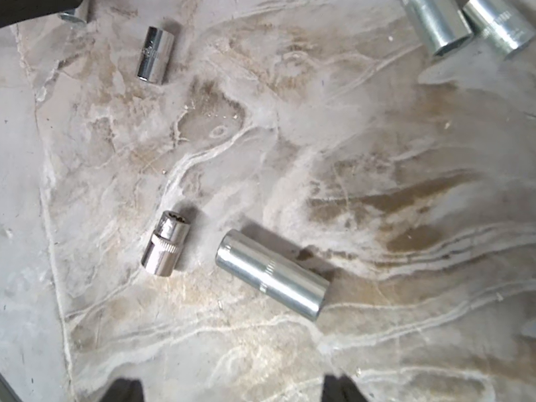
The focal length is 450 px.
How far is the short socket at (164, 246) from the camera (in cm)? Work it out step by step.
Real size ≈ 2.8 cm
Edge pixels: (153, 275), (177, 214)
Size in the image = sqrt((177 - 153)^2 + (275 - 214)^2) = 66 px
Distance = focal length * real size / size in the image = 450 * 2.8 / 66 = 19.1 cm
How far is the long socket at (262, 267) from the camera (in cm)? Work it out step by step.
Real size ≈ 4.8 cm
Edge pixels: (220, 243), (323, 302)
Size in the image = sqrt((323 - 220)^2 + (302 - 243)^2) = 119 px
Distance = focal length * real size / size in the image = 450 * 4.8 / 119 = 18.2 cm
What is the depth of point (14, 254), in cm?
25.8
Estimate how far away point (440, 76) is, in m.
0.18
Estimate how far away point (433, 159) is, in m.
0.18
